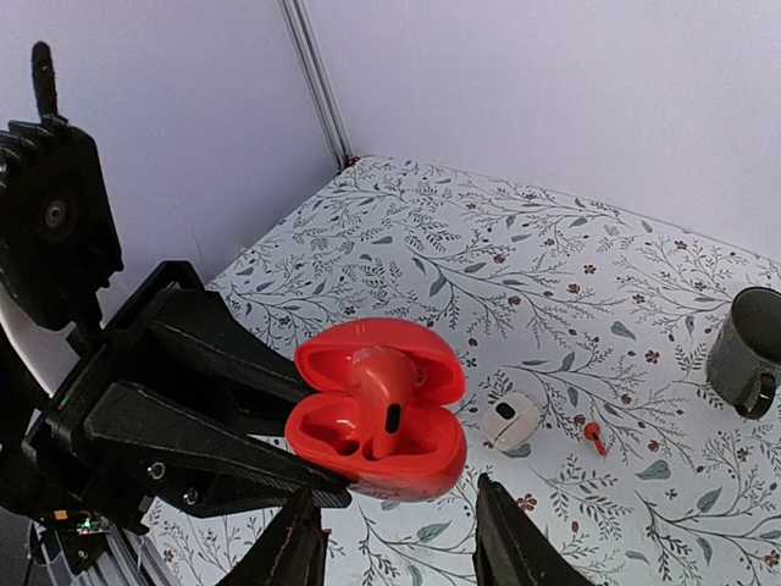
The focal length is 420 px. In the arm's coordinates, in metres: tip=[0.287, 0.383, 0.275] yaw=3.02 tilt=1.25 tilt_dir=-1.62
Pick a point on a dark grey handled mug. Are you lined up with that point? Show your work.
Dark grey handled mug: at (745, 360)
Going straight down, the gripper lands at: (397, 502)
Offset right in the picture ≈ 0.264 m
Offset up in the picture ≈ 0.114 m
Picture right, in the arm's axes = (cos(yaw), sin(yaw)) = (cos(3.02), sin(3.02)) = (-0.993, 0.121)
Picture up, in the arm's axes = (-sin(yaw), cos(yaw)) = (-0.121, -0.993)
Move = offset right · picture right + offset up · picture up = 0.264 · (-0.993, 0.121) + 0.114 · (-0.121, -0.993) = (-0.276, -0.081) m
New position = tip + move = (0.287, 0.383) + (-0.276, -0.081) = (0.011, 0.302) m
Distance to move = √((-0.276)² + (-0.081)²) = 0.288 m
Lined up (within 0.02 m)? 0.288 ≥ 0.02, so no
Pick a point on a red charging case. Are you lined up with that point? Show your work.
Red charging case: at (326, 430)
Going straight down, the gripper lands at: (397, 502)
Offset right in the picture ≈ -0.019 m
Offset up in the picture ≈ 0.021 m
Picture right, in the arm's axes = (cos(yaw), sin(yaw)) = (cos(3.02), sin(3.02)) = (-0.993, 0.121)
Picture up, in the arm's axes = (-sin(yaw), cos(yaw)) = (-0.121, -0.993)
Move = offset right · picture right + offset up · picture up = -0.019 · (-0.993, 0.121) + 0.021 · (-0.121, -0.993) = (0.016, -0.023) m
New position = tip + move = (0.287, 0.383) + (0.016, -0.023) = (0.303, 0.360) m
Distance to move = √(0.016² + (-0.023)²) = 0.028 m
Lined up (within 0.02 m)? 0.028 ≥ 0.02, so no
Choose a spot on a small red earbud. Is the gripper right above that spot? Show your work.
Small red earbud: at (592, 430)
Going straight down, the gripper lands at: (397, 502)
Offset right in the picture ≈ 0.122 m
Offset up in the picture ≈ 0.118 m
Picture right, in the arm's axes = (cos(yaw), sin(yaw)) = (cos(3.02), sin(3.02)) = (-0.993, 0.121)
Picture up, in the arm's axes = (-sin(yaw), cos(yaw)) = (-0.121, -0.993)
Move = offset right · picture right + offset up · picture up = 0.122 · (-0.993, 0.121) + 0.118 · (-0.121, -0.993) = (-0.135, -0.102) m
New position = tip + move = (0.287, 0.383) + (-0.135, -0.102) = (0.152, 0.281) m
Distance to move = √((-0.135)² + (-0.102)²) = 0.169 m
Lined up (within 0.02 m)? 0.169 ≥ 0.02, so no
